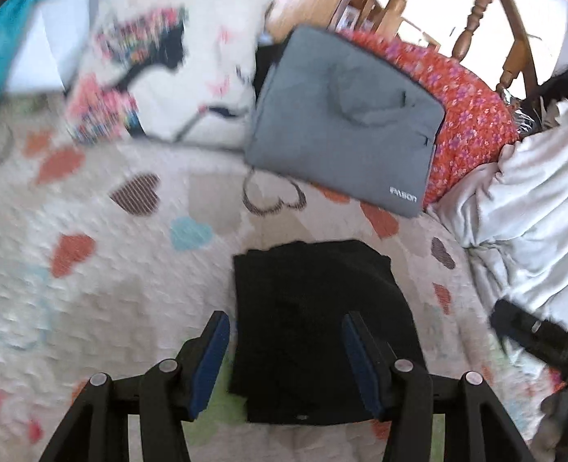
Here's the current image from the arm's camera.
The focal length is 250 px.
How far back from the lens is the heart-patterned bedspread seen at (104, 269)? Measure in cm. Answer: 20.6cm
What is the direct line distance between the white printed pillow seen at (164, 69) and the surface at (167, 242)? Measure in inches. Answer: 10.6in
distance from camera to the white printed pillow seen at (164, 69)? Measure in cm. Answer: 29.5cm
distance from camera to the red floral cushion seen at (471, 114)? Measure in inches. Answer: 17.1in
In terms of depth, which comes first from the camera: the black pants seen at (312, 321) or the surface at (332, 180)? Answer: the black pants seen at (312, 321)
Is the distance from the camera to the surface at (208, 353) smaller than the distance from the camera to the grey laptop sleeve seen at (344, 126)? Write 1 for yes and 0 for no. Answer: 1
